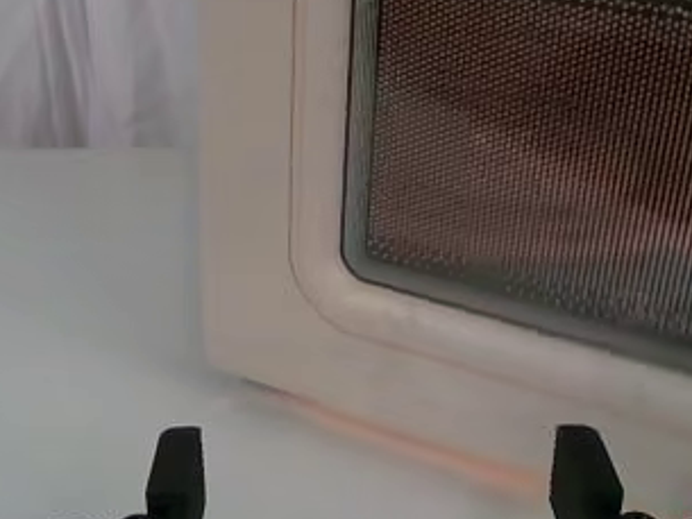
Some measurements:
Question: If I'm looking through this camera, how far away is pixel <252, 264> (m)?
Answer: approximately 0.346 m

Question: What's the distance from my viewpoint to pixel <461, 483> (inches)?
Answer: approximately 13.6 in

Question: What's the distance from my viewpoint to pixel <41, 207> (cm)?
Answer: approximately 53.6 cm

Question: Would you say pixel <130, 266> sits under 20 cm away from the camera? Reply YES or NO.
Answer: NO

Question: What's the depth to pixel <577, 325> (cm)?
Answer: approximately 32.3 cm

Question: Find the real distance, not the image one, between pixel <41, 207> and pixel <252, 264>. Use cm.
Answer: approximately 24.2 cm

